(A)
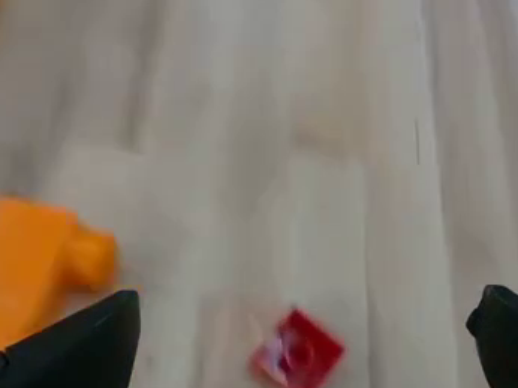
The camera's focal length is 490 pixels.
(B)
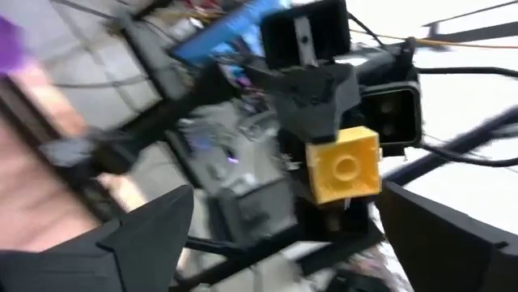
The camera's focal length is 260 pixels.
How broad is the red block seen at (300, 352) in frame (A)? about 0.031 m
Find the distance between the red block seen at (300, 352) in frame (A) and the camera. about 0.221 m
